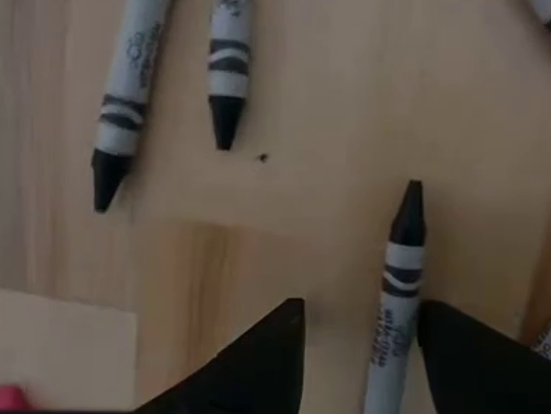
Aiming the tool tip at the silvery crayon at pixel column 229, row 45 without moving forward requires thirty millimetres left and sixty-one millimetres up.
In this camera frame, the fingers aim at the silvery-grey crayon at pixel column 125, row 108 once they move up.
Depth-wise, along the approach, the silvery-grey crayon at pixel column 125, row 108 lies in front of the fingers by six millimetres.
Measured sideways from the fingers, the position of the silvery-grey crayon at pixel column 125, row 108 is fifty-three millimetres left.
